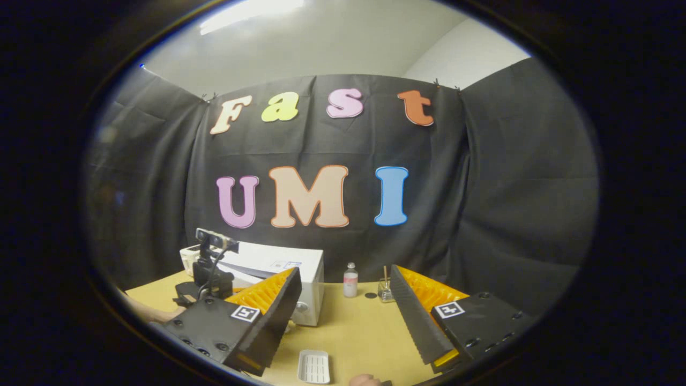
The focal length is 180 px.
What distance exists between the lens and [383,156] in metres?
0.783

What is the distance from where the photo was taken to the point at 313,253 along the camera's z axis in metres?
0.654

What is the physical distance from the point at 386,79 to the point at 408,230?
1.006 meters

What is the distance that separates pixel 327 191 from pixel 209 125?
3.321ft

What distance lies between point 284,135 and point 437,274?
3.939 ft

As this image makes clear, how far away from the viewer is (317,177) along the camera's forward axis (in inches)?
30.94

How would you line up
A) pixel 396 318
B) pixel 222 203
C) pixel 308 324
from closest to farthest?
pixel 308 324 → pixel 396 318 → pixel 222 203

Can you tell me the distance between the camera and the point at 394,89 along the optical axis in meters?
0.790

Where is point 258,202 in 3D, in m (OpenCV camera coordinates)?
(-0.427, 0.035, 0.782)

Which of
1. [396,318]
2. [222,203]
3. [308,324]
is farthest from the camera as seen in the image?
[222,203]

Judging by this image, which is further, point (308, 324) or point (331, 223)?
point (331, 223)

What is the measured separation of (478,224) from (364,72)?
226.9 cm

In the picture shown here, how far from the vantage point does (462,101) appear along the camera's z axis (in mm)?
721

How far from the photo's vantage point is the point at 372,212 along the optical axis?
78.6cm

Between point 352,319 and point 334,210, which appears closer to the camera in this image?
point 352,319

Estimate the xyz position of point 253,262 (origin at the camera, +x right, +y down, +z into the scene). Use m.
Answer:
(-0.300, 0.249, 0.474)

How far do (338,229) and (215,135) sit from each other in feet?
3.307

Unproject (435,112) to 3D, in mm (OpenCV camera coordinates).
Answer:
(521, -538, 767)

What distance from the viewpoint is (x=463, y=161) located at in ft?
2.457

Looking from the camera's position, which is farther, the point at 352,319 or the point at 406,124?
the point at 406,124

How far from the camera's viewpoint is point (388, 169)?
0.780 m

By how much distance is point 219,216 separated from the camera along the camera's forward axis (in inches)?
30.20

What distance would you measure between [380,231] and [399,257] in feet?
0.615
